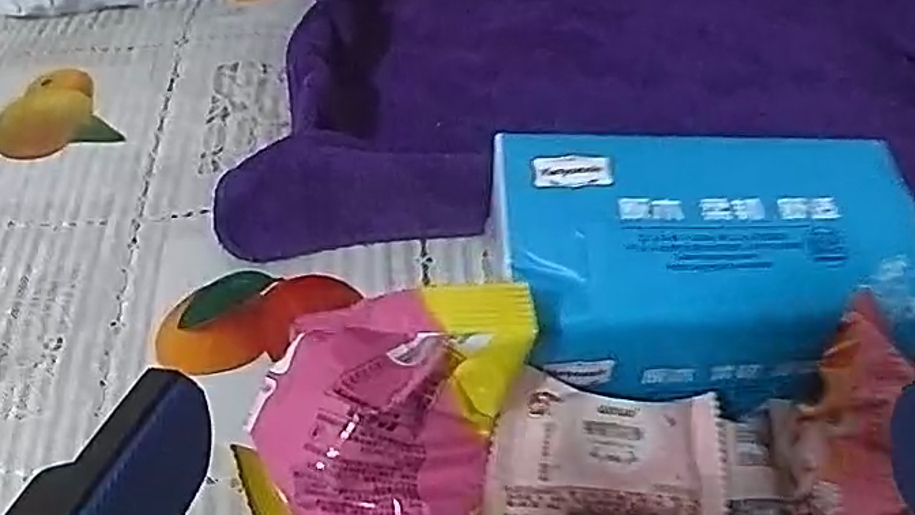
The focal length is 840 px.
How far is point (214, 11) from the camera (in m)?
0.44
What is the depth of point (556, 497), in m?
0.22
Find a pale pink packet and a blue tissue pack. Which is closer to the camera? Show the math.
Pale pink packet: pixel (603, 470), depth ≈ 22.9 cm
Blue tissue pack: pixel (700, 271), depth ≈ 26.1 cm
Compare the depths: 22.9 < 26.1
Closer: pale pink packet
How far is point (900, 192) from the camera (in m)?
0.29
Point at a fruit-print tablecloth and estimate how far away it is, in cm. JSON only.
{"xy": [18, 286], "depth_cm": 29.3}
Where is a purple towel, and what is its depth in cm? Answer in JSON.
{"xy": [633, 42], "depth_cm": 44.1}
